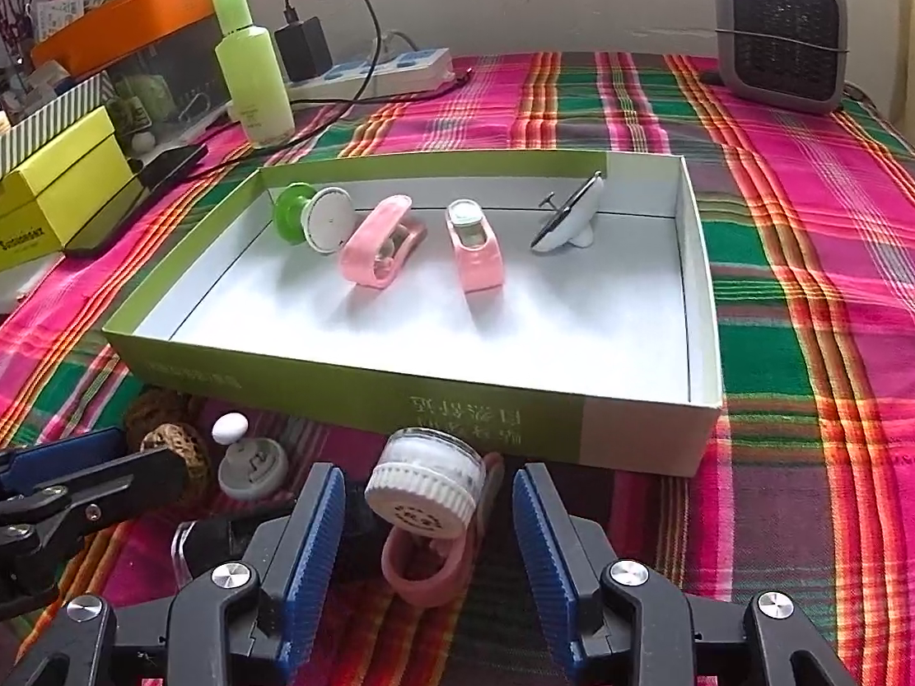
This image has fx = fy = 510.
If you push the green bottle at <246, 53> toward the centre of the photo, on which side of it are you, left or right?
Left.
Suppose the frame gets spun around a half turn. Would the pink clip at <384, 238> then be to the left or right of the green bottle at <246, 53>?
Left.
